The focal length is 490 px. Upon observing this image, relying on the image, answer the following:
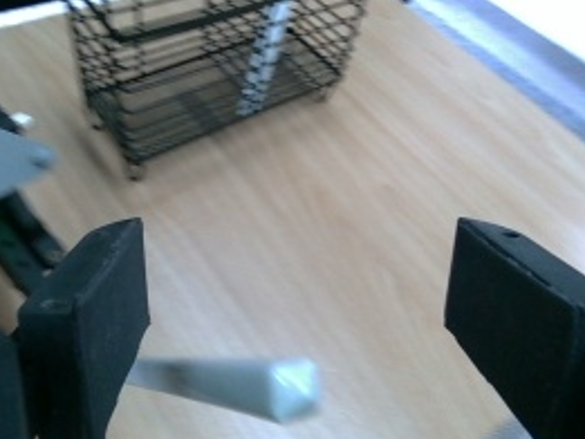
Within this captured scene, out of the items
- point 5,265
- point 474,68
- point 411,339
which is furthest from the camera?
point 474,68

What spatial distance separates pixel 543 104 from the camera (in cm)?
161.0

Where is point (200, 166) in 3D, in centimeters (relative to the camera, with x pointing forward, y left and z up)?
(37.5, 7.2, 4.1)

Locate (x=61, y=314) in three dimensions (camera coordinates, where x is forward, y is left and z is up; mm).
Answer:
(64, 31, -13)

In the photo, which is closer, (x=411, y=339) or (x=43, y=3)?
(x=411, y=339)

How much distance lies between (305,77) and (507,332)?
40.2cm

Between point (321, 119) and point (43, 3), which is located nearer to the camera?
point (321, 119)

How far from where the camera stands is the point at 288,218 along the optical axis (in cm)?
36.1

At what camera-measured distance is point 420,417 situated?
0.962 feet

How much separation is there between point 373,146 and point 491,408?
0.219 meters

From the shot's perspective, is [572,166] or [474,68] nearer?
[572,166]

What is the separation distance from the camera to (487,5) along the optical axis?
179.8cm

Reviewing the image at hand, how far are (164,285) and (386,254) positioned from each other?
15.9 centimetres

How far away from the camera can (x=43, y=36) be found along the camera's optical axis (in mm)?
432

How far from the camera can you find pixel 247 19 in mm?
503

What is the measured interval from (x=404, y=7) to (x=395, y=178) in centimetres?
26.5

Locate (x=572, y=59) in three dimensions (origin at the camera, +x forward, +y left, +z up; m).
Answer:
(1.646, -0.903, 0.519)

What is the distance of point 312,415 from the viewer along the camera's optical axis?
0.924 feet

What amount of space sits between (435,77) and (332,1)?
14.9 centimetres

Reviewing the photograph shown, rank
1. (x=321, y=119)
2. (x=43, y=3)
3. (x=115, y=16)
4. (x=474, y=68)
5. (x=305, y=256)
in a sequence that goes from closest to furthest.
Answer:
(x=305, y=256) → (x=321, y=119) → (x=115, y=16) → (x=474, y=68) → (x=43, y=3)

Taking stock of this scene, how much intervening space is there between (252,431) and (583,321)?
235mm

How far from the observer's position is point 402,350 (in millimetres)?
317

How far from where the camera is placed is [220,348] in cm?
29.5
